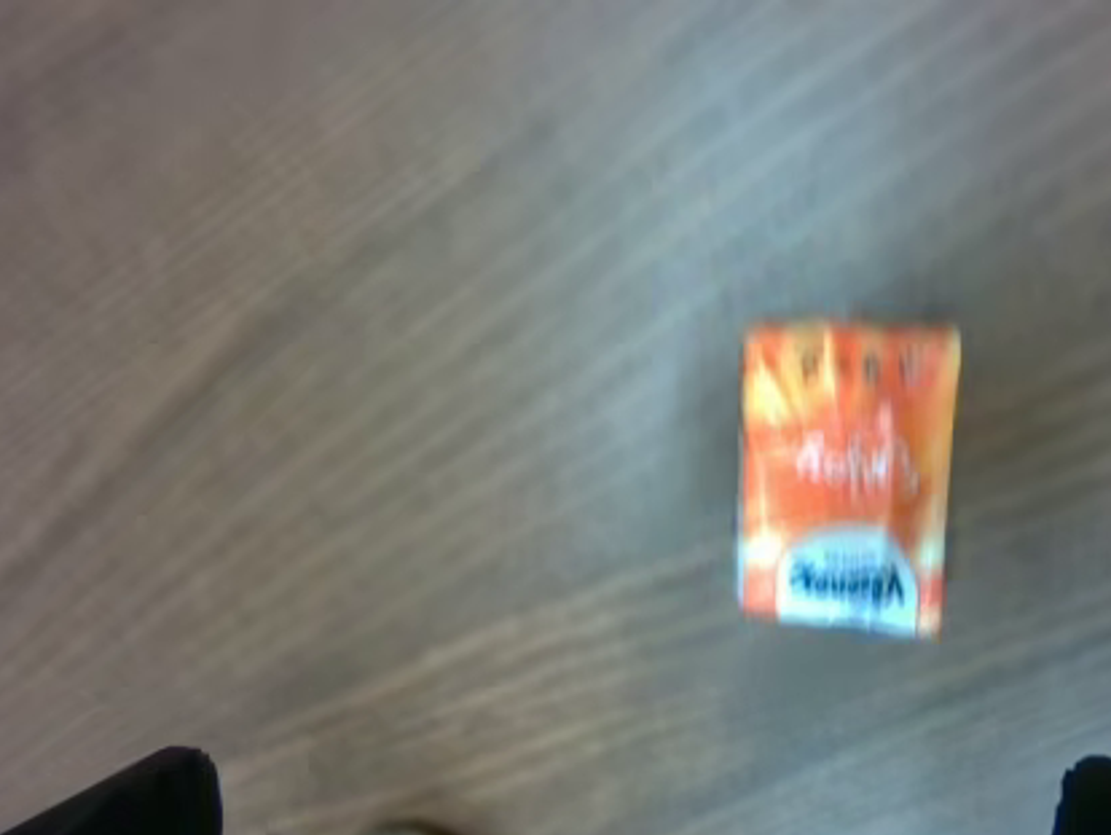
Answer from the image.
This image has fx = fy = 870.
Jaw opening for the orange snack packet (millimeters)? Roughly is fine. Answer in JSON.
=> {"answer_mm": 48}
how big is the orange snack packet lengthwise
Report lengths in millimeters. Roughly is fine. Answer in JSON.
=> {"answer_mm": 73}
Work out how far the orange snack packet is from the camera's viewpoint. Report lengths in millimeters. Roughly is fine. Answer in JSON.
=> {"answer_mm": 205}
